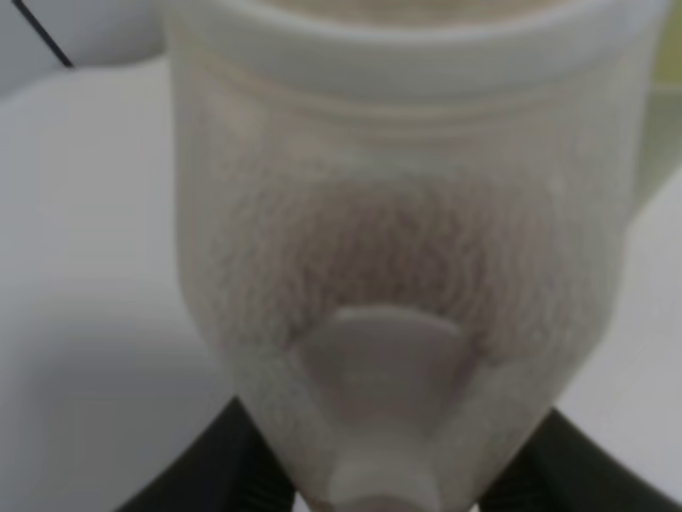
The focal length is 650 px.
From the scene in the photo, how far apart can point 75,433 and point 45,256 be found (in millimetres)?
76

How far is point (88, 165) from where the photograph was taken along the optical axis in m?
0.287

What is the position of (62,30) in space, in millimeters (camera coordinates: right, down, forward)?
(-145, -116, 342)

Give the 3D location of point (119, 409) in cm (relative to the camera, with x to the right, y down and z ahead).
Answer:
(-8.0, 5.7, 23.8)

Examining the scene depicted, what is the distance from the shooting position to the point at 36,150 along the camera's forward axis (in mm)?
295

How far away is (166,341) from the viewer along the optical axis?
0.808ft

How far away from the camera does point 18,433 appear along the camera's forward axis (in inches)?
9.43

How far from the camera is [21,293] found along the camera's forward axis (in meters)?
0.264

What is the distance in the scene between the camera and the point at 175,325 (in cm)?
24.9

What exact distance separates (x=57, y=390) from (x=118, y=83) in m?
0.145

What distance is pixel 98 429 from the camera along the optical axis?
0.774 feet

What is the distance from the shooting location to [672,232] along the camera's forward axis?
0.774ft

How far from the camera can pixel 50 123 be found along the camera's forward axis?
0.303m

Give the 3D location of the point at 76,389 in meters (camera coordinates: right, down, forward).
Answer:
(-0.098, 0.051, 0.243)

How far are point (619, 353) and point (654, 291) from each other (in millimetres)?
26

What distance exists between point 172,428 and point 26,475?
0.054 m

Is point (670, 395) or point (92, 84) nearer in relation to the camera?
point (670, 395)

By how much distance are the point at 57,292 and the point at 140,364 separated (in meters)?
0.050

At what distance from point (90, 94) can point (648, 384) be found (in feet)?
0.865

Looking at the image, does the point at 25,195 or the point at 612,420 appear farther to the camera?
the point at 25,195
